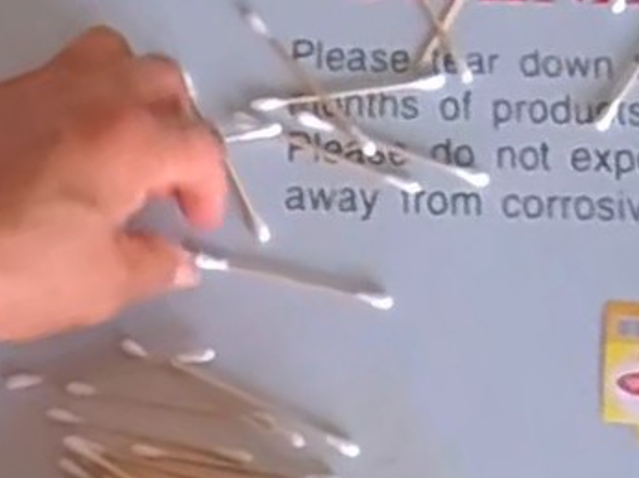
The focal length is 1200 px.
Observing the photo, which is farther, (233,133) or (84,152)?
(233,133)

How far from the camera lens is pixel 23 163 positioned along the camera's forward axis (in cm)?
35.0

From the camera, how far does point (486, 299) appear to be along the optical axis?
432 mm

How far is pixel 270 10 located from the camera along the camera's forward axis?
460 millimetres

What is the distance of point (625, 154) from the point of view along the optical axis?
447mm

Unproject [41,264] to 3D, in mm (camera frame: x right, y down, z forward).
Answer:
(-80, 7, 345)

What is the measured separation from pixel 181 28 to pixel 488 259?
0.472 feet

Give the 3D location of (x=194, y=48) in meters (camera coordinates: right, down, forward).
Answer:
(-0.047, -0.071, 0.453)

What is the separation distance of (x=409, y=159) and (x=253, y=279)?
2.87 inches

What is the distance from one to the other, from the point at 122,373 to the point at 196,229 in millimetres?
57

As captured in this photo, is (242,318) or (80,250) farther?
(242,318)

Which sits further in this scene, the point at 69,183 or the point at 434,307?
the point at 434,307

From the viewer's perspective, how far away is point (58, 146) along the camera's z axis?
353 millimetres

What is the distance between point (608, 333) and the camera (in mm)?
428

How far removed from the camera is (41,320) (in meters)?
0.350

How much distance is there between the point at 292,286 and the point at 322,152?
5.2 cm

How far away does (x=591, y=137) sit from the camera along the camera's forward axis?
0.448 m

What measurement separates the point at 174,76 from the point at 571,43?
154 millimetres

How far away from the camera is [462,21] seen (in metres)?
0.460

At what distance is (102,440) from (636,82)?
0.772 feet

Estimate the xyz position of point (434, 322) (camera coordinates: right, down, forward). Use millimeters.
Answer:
(41, 30, 430)
